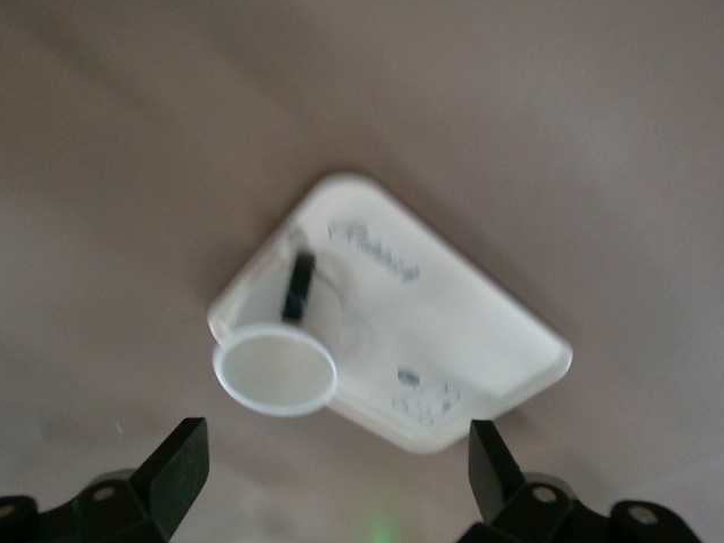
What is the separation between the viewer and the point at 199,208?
35.8 cm

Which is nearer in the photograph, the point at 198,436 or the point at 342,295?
the point at 198,436

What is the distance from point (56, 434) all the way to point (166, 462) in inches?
21.22

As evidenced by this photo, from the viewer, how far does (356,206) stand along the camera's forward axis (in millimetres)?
349

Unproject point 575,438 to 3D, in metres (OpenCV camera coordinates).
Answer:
(0.251, 0.196, 0.511)

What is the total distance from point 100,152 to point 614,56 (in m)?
0.369

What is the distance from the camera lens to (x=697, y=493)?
1.869 ft

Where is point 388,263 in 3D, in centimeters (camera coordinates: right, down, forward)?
(2.2, -0.7, 37.9)

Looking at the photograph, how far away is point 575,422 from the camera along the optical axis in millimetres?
495

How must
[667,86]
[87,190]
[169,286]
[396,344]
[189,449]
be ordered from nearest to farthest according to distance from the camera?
[189,449], [667,86], [87,190], [169,286], [396,344]

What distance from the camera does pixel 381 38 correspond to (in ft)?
0.939

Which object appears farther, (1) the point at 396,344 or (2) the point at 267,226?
(1) the point at 396,344

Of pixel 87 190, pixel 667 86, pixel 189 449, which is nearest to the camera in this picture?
pixel 189 449

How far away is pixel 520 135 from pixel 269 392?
280mm

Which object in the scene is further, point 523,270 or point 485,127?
point 523,270

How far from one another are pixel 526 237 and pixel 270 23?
24.7cm

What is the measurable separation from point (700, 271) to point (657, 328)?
0.068 m

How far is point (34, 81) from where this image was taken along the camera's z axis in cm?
30.6

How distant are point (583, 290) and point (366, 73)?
0.868 feet

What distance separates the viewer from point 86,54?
0.295 meters

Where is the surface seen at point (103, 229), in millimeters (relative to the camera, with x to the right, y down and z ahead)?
(-216, -35, 370)

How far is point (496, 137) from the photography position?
12.57 inches

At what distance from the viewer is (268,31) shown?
285mm
